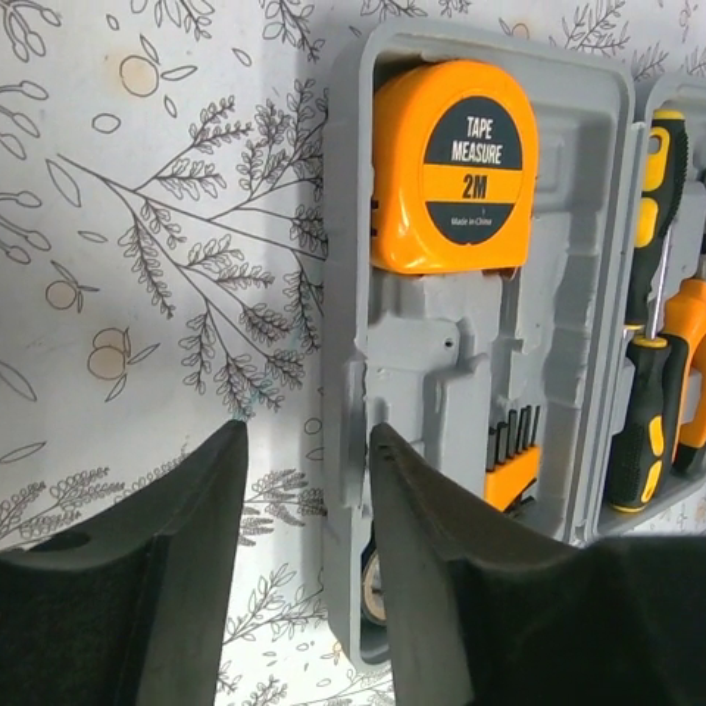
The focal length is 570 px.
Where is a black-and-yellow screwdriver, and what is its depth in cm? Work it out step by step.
Location: (637, 449)
Opposite edges: (634, 510), (682, 113)
Size in the image = √((682 − 634)² + (510 − 113)²) = 400 px
Physical size ≈ 17.5 cm
Distance = focal length × physical size ÷ size in the image = 570 × 17.5 ÷ 400 = 24.9 cm
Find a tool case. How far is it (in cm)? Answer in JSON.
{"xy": [431, 356], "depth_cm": 19.0}
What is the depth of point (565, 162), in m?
0.215
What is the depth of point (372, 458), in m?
0.135
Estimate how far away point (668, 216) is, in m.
0.221
